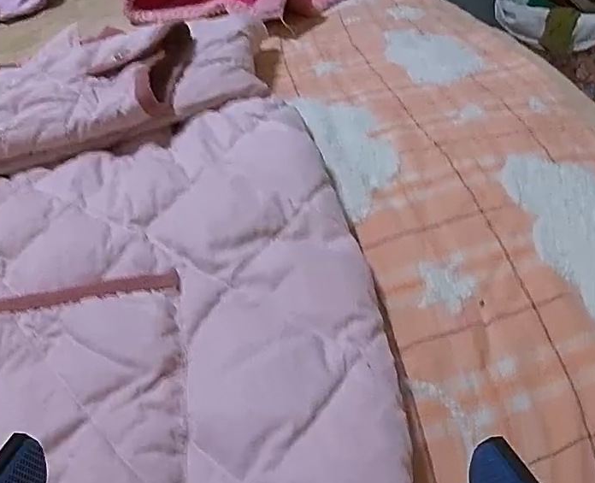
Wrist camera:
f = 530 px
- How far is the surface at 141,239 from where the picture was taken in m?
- 0.285 meters
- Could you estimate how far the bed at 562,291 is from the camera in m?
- 0.262 meters
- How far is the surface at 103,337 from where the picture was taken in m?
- 0.236 meters
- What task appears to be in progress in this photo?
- Clothing appears to be in the process of being folded or arranged.
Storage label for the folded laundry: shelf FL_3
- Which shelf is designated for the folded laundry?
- The folded laundry is designated for shelf FL_3.
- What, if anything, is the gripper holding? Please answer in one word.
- Nothing
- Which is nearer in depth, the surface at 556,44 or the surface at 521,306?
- The surface at 521,306
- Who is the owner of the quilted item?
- The photo does not show who owns the quilted item, so this cannot be determined.
